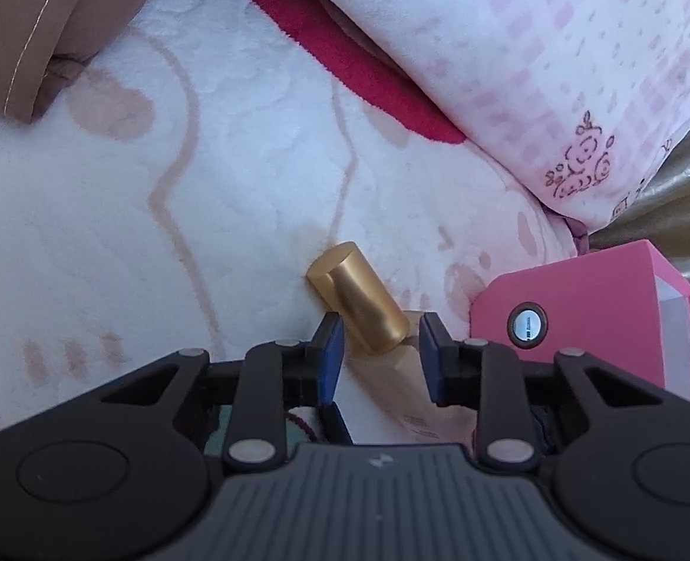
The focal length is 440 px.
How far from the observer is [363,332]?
7.06 inches

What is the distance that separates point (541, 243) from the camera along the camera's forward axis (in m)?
0.34

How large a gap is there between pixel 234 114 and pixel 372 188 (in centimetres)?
7.7

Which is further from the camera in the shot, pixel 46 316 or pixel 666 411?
pixel 46 316

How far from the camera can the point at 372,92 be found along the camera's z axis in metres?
0.21

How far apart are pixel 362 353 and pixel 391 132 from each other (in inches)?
4.49

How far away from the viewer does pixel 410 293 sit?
0.22m

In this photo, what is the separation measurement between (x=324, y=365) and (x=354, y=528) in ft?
0.20

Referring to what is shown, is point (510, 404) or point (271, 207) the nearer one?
point (510, 404)

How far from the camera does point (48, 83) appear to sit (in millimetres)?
111

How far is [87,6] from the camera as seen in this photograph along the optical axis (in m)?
0.11

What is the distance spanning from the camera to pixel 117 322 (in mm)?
127

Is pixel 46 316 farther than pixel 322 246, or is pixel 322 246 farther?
pixel 322 246

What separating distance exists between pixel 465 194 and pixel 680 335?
31.5 centimetres

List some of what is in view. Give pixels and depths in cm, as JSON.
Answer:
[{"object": "bed blanket", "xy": [79, 223], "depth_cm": 12.1}]

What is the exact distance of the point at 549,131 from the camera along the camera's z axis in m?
0.27

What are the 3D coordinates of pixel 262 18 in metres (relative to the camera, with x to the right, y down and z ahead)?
(-0.040, -0.118, 0.173)

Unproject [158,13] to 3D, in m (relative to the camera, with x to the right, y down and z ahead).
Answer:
(-0.079, -0.104, 0.143)
